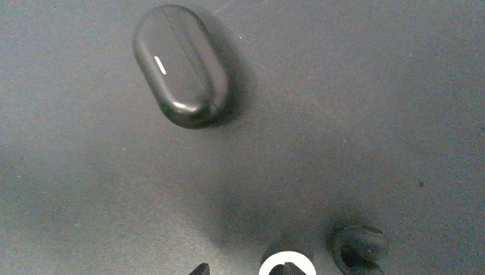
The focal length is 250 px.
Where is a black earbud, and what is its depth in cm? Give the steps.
Pixel: (361, 243)
Opposite edges: (332, 250), (388, 250)
Size in pixels = 388 - 332 = 56 px
Real size ≈ 2.3 cm
Depth = focal length * real size / size in pixels = 250 * 2.3 / 56 = 10.3 cm
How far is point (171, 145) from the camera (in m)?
0.136
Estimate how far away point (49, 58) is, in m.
0.154
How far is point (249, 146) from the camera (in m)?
0.129
